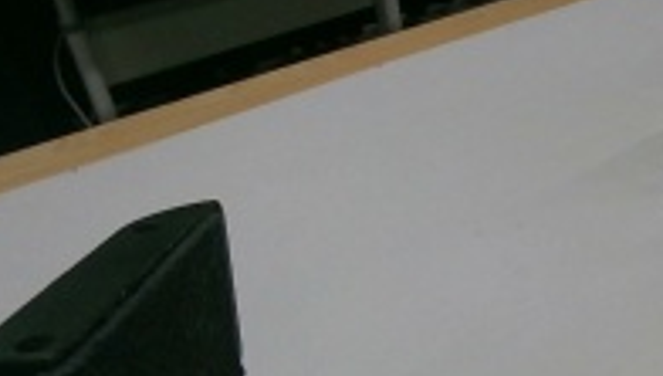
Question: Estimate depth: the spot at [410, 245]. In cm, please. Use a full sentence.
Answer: The range from the camera to the spot at [410, 245] is 33.2 cm.

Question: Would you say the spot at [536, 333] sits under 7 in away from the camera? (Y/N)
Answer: N

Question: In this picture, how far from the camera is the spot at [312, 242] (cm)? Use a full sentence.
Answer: The spot at [312, 242] is at a depth of 34.9 cm.

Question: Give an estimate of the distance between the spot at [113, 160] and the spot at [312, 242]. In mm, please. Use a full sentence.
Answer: The Euclidean distance from the spot at [113, 160] to the spot at [312, 242] measures 168 mm.

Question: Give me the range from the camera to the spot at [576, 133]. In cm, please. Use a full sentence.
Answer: The spot at [576, 133] has a depth from the camera of 39.5 cm.

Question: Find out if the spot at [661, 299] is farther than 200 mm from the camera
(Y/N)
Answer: Y

